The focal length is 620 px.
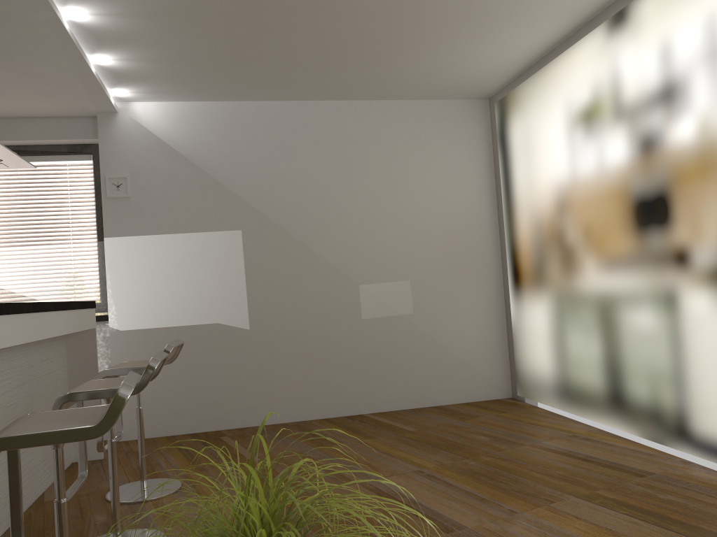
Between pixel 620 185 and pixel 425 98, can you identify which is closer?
pixel 620 185

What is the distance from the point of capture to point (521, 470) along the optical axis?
11.5ft

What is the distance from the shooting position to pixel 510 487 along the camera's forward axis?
324 cm

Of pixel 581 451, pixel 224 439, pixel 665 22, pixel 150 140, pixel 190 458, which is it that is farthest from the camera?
pixel 150 140

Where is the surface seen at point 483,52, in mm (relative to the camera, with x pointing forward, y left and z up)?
(4560, -918, 1586)

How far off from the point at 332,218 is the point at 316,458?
84.6 inches

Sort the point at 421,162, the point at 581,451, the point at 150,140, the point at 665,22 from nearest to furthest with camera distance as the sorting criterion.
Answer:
the point at 665,22, the point at 581,451, the point at 150,140, the point at 421,162

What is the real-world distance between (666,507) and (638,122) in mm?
2143

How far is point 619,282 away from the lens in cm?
395

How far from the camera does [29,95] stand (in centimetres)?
454

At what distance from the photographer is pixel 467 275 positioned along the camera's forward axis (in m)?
5.62

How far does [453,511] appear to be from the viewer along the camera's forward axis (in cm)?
295

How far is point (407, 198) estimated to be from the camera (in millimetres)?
5541

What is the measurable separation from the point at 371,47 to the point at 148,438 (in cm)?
348

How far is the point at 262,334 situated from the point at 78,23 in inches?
106

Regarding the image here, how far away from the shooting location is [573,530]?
263cm

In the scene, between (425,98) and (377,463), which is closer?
(377,463)

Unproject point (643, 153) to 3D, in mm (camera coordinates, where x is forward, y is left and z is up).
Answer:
(3645, -1671, 676)

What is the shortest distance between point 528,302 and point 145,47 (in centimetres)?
348

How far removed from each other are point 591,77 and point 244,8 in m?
2.27

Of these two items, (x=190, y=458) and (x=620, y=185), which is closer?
(x=620, y=185)

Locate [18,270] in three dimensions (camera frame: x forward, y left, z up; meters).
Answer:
(5.17, 2.83, -0.01)

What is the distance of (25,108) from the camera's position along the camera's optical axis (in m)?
4.81
